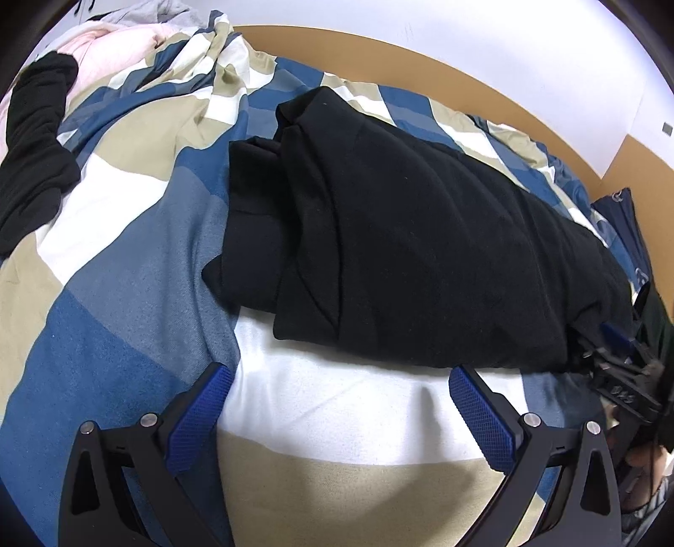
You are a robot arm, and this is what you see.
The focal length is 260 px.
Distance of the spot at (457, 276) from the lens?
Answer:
108mm
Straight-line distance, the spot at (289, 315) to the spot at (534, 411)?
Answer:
185mm
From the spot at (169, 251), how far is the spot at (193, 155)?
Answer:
125mm
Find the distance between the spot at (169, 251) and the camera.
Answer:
130mm
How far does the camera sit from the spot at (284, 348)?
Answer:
129mm
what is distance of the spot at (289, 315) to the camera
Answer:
112mm
